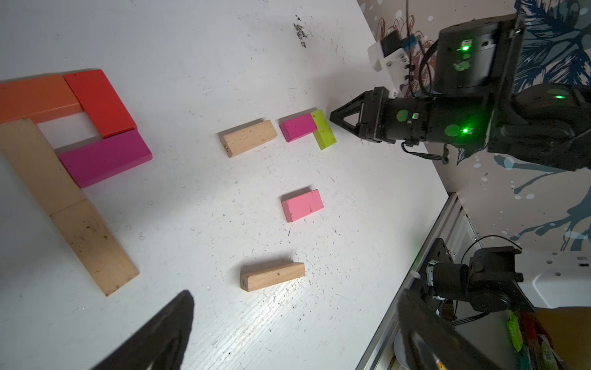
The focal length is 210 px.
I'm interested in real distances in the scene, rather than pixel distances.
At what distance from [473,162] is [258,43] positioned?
609mm

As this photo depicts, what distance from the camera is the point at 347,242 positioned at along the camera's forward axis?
344 mm

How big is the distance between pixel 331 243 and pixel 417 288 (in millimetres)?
223

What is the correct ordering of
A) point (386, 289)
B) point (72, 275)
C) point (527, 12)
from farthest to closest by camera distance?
point (527, 12)
point (386, 289)
point (72, 275)

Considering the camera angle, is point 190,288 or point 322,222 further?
point 322,222

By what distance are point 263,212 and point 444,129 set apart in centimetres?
24.8

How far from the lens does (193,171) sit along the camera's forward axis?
241 mm

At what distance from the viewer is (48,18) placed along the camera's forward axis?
0.660 feet

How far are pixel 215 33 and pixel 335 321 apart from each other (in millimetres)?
424

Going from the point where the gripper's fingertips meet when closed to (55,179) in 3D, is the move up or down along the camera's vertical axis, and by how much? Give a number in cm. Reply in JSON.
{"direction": "up", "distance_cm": 5.1}

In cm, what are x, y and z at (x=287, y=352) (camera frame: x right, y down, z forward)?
(-0.8, 19.4, 25.0)

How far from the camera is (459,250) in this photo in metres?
0.545

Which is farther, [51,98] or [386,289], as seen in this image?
[386,289]

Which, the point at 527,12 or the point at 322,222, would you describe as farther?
the point at 527,12

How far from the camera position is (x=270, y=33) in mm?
358

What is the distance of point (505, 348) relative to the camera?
545 mm

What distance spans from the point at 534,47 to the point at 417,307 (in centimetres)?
60.5

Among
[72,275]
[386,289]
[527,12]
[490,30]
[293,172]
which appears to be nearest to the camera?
[72,275]

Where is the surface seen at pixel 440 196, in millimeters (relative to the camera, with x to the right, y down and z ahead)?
(397, 40, 564)

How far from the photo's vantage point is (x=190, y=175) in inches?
9.36

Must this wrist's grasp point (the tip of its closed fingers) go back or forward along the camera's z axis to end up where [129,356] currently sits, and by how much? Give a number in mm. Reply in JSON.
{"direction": "back", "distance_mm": 34}

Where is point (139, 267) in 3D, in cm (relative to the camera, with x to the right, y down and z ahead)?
(-14.5, 7.6, 19.5)

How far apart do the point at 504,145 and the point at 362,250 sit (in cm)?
22.8

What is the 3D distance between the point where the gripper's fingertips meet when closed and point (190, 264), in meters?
0.167

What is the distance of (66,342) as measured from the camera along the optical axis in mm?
162

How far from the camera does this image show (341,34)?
1.582 feet

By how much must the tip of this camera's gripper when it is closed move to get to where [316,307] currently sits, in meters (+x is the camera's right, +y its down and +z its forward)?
(0.030, 0.112, 0.190)
